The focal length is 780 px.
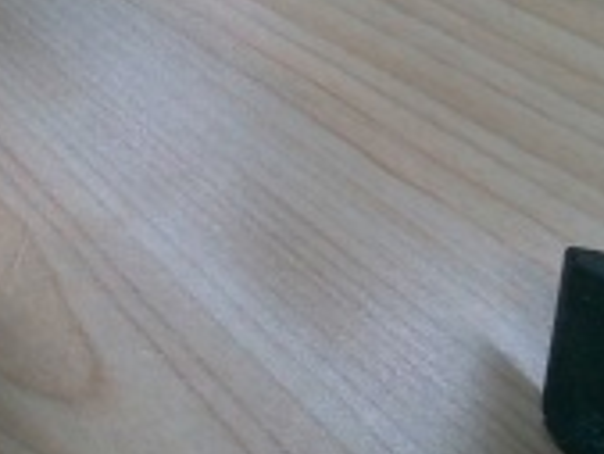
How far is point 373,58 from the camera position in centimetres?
13.6

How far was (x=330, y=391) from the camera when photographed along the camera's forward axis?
0.344 ft

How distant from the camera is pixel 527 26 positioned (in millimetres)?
144

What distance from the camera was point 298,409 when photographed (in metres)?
0.103

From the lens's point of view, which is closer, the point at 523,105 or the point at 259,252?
the point at 259,252

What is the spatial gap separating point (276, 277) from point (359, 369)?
17 mm

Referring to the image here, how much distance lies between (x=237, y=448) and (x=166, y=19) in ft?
0.249

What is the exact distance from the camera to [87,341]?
0.104m

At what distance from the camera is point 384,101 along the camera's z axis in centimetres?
13.1

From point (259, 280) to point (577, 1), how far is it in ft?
0.267

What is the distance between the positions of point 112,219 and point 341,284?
0.114 ft

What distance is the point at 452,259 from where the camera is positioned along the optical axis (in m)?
0.118

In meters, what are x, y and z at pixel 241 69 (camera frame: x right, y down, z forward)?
(-0.011, -0.026, 0.131)

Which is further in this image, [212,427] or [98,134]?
[98,134]

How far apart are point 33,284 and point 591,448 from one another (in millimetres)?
73

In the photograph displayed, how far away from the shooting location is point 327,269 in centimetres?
11.4

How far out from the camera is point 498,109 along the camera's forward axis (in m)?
0.133

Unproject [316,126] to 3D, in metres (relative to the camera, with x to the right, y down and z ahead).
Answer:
(0.002, -0.016, 0.127)

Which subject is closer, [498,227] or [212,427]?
[212,427]

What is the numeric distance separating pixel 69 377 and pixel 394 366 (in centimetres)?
4.4

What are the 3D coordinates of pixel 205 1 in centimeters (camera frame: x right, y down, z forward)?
(-1.8, -4.0, 13.8)
